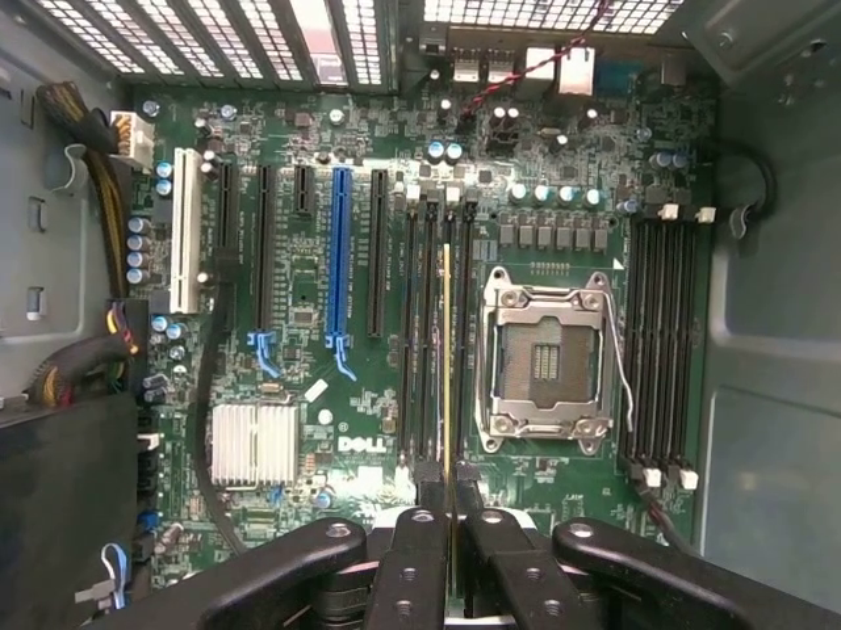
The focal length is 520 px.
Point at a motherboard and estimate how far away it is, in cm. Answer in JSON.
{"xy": [489, 344], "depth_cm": 28.6}
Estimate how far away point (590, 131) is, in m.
0.286
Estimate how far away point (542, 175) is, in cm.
28.5
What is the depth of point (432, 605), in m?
0.075
